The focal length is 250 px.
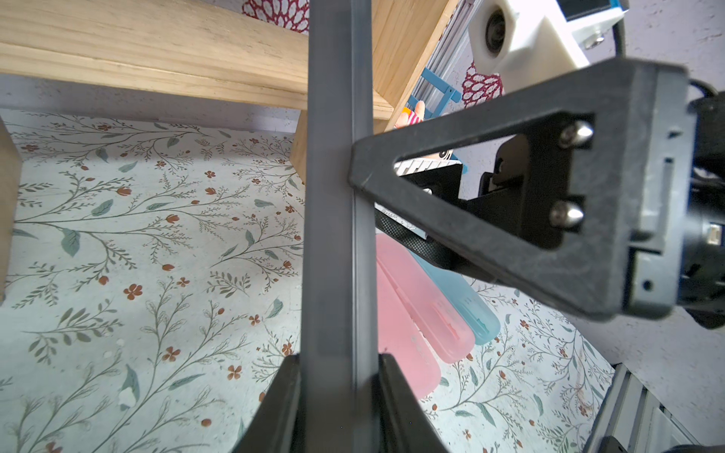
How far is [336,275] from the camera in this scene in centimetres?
8.2

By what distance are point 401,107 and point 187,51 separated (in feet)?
0.726

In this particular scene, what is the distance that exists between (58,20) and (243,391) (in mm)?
297

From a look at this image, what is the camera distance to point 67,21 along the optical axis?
16.1cm

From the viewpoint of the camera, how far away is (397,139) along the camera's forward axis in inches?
3.32

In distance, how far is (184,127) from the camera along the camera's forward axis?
0.459 meters

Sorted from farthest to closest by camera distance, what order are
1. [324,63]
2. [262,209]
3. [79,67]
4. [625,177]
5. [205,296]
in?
[262,209]
[205,296]
[79,67]
[324,63]
[625,177]

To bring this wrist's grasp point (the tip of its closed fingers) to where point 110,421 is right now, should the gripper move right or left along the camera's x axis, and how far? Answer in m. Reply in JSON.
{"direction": "left", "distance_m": 0.186}

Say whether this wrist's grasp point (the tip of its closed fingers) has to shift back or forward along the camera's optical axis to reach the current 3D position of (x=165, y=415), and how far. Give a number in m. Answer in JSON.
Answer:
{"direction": "forward", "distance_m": 0.119}

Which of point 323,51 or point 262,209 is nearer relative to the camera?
point 323,51

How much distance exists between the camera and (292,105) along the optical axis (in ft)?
0.768

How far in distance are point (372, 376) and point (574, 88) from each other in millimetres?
95

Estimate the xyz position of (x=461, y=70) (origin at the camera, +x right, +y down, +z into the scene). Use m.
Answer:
(0.322, -0.397, 0.696)

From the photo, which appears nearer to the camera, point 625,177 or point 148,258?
point 625,177

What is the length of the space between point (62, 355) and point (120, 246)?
0.111 metres

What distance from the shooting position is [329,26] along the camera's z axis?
98mm

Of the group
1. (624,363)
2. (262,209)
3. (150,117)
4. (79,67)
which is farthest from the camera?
(624,363)

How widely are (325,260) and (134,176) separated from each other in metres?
0.402

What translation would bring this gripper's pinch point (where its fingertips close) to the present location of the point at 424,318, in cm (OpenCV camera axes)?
(11.9, 8.2, 28.5)

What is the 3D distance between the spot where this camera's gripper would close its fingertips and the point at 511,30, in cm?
14.8

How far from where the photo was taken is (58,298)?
237 mm

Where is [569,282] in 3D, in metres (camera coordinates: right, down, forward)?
(0.060, 0.014, 0.067)

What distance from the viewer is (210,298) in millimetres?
290

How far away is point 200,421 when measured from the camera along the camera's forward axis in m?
0.220

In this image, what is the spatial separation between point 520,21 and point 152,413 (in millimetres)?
346

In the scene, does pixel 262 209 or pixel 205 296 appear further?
pixel 262 209

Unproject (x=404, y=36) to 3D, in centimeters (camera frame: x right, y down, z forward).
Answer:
(6.6, -19.6, 28.2)
